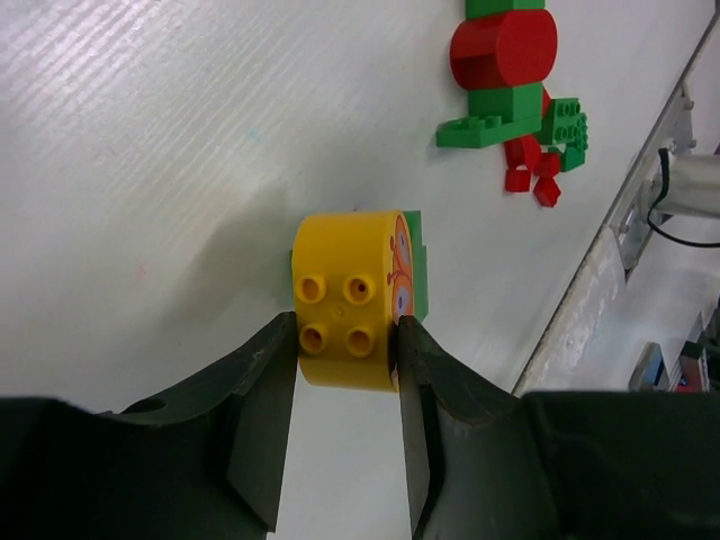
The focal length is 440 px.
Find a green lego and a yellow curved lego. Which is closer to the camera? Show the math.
Green lego: pixel (513, 104), depth ≈ 24.6 cm
Yellow curved lego: pixel (351, 258), depth ≈ 13.6 cm
Depths: 13.6 < 24.6
Closer to the camera: yellow curved lego
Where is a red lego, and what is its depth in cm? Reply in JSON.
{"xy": [506, 50], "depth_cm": 23.0}
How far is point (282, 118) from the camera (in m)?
0.190
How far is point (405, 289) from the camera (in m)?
0.157
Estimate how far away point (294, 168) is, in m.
0.200
